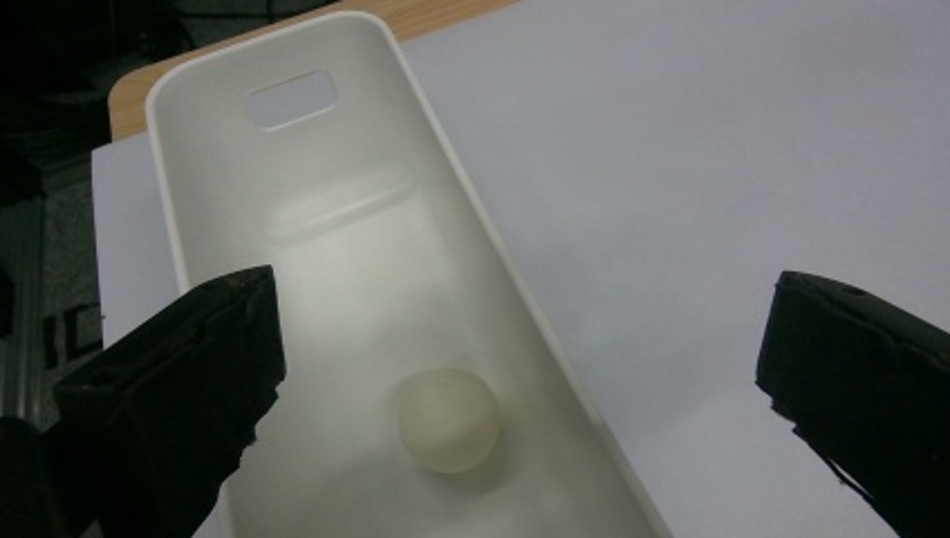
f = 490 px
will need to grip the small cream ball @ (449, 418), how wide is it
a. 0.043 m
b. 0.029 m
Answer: a
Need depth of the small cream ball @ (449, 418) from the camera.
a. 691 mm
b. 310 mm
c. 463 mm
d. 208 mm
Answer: d
